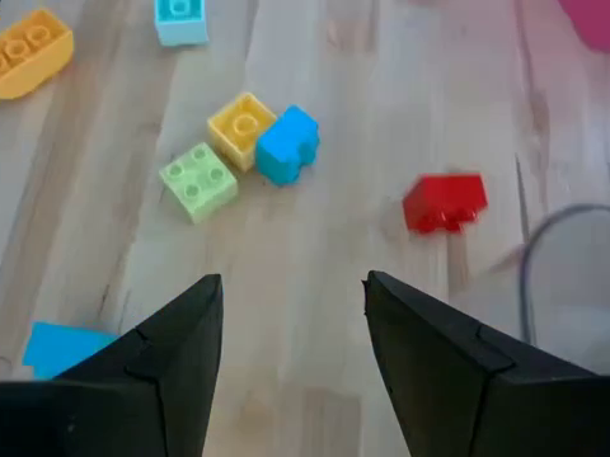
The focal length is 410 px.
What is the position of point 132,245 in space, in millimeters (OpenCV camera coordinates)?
(-97, 10, 225)

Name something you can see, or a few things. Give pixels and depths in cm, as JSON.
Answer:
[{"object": "orange curved block", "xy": [15, 51], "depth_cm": 24.0}, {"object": "yellow block", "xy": [239, 125], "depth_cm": 23.6}, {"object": "blue block", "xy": [286, 144], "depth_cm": 22.1}, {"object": "light green block", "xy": [198, 182], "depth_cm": 22.1}, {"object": "red block", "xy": [444, 202], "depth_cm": 21.7}]

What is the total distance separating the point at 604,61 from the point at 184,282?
0.312m

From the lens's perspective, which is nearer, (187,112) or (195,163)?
(195,163)

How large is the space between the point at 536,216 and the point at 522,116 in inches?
2.72

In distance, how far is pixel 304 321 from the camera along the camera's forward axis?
22.1 cm

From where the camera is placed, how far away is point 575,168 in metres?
0.268

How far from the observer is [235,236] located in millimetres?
233

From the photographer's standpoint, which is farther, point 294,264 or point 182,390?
point 294,264

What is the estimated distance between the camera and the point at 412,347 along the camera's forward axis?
8.3 cm

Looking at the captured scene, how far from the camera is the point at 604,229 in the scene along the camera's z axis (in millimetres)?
255

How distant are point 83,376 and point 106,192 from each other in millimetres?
204

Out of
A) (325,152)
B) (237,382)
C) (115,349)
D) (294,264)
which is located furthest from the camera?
(325,152)

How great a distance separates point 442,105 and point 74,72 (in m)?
0.244

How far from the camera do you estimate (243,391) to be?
20.6 cm

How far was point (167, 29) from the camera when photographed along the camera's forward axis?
258 millimetres

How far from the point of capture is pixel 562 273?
24.3 centimetres

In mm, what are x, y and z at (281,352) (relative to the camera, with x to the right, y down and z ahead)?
(-13, 64, 214)
